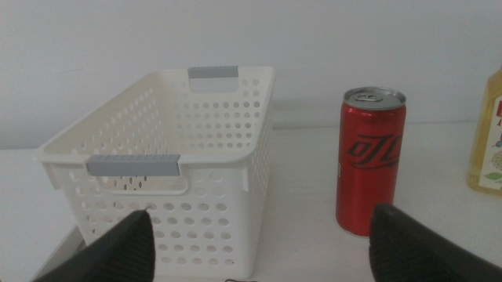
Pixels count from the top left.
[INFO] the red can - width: 5 centimetres.
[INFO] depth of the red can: 30 centimetres.
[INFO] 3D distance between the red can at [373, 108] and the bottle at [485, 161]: 20 centimetres.
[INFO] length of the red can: 15 centimetres.
